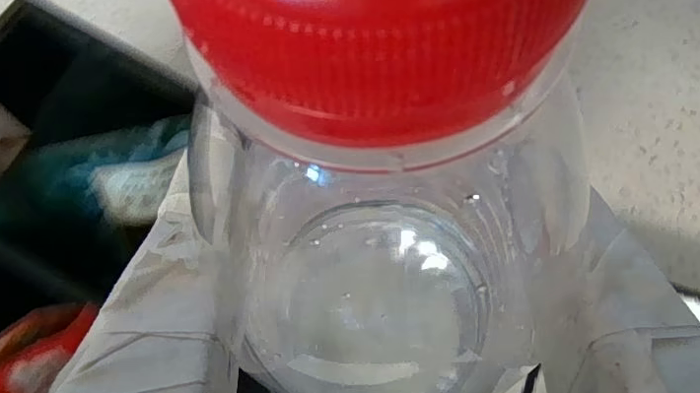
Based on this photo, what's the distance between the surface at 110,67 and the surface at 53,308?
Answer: 87 millimeters
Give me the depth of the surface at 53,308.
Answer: 202 millimeters
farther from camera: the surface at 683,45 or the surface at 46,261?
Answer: The surface at 683,45
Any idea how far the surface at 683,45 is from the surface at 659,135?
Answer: 56 millimeters
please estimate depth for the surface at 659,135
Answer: 300 millimeters
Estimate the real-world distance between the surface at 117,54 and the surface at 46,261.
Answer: 78 millimeters
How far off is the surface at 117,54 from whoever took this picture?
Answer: 227 millimeters
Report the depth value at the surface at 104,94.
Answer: 223 millimeters
